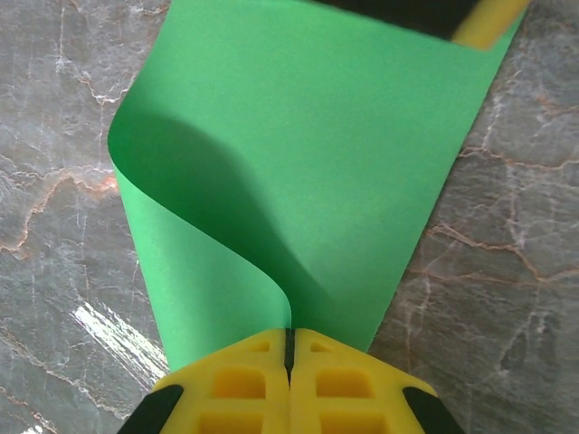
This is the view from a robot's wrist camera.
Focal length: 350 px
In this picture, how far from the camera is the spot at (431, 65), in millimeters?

81 mm

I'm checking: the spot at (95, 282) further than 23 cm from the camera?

No

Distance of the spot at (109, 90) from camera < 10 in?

Yes

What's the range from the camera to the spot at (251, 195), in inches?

3.7 in

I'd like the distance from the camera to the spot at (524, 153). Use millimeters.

77 mm

